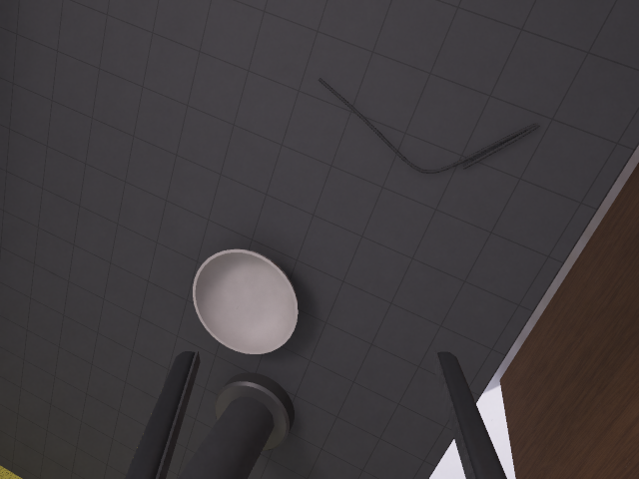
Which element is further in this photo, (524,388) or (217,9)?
(524,388)

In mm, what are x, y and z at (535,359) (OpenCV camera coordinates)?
(595, 331, 1237)

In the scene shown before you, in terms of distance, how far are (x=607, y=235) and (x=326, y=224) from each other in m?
1.024

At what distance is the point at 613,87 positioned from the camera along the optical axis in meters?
0.330

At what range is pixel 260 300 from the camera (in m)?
0.464

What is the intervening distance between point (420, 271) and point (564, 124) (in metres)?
0.166

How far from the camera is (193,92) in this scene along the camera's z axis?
422 millimetres

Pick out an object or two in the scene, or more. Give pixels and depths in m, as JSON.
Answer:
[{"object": "bowl", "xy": [246, 301], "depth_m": 0.469}]

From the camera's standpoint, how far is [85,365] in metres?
0.569

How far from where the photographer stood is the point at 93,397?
583 millimetres

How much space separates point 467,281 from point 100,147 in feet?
1.281

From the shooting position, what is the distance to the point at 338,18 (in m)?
0.368

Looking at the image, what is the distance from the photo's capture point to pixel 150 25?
41.4cm

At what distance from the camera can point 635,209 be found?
106.4 cm

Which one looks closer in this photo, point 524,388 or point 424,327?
point 424,327

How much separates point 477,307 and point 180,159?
1.042 ft

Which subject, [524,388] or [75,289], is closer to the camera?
[75,289]

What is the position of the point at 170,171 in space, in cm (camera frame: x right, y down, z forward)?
(-15.0, -6.9, 45.3)
